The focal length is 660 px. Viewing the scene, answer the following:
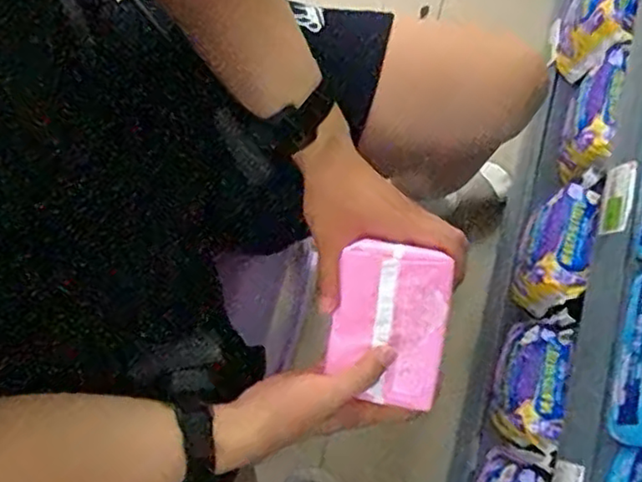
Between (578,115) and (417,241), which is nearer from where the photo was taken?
(417,241)

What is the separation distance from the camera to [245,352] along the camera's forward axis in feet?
1.959

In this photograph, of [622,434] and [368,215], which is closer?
[368,215]

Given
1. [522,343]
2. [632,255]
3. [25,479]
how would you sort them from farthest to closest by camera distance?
[522,343] → [632,255] → [25,479]

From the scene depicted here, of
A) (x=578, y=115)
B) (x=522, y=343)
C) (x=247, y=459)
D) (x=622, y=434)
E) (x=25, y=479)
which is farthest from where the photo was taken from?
(x=578, y=115)

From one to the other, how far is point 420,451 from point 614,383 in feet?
1.257

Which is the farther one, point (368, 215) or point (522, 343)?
point (522, 343)

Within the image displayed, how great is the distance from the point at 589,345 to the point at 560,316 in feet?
0.206

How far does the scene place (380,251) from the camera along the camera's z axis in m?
0.500

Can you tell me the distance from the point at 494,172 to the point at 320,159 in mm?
646

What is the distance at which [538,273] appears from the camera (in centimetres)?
81.5

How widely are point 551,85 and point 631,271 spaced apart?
16.88 inches

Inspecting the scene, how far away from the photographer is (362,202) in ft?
1.691

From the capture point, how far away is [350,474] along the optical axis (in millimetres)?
976

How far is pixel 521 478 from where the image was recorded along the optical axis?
0.749 m

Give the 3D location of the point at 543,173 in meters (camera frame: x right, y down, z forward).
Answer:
(0.334, -0.102, 0.988)

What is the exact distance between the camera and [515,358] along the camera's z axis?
804mm

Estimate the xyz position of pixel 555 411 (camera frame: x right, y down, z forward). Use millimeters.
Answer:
(268, 195, 752)

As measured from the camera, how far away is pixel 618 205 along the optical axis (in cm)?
70.9

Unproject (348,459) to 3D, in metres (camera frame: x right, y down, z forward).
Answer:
(0.041, 0.326, 0.983)

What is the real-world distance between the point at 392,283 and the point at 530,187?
588mm

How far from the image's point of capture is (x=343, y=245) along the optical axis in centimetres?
51.4

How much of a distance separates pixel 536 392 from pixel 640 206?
0.246 metres
